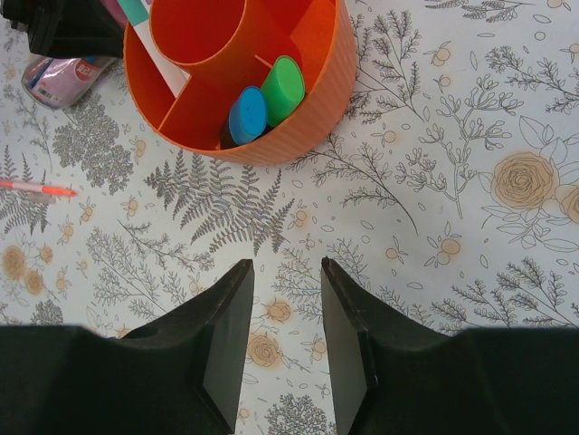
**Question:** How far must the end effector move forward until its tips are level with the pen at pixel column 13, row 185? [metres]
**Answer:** 0.218

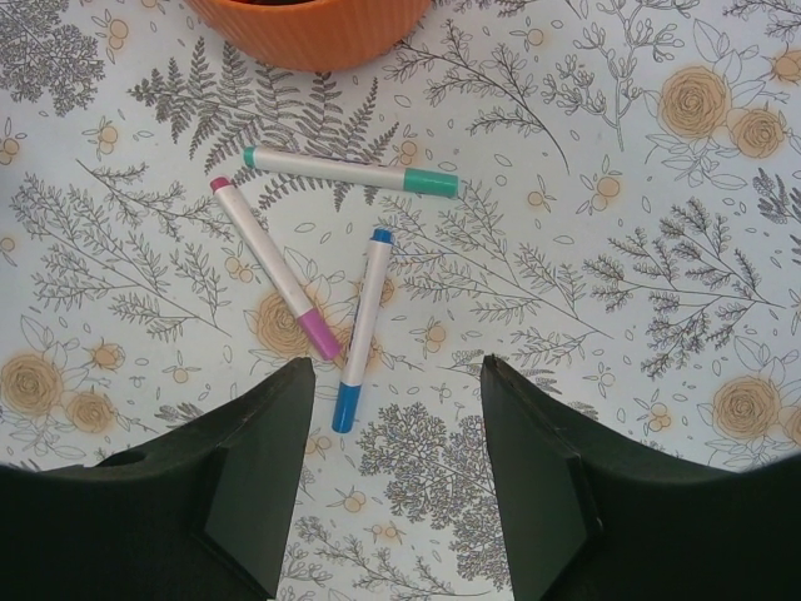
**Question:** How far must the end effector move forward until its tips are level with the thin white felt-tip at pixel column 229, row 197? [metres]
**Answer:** 0.145

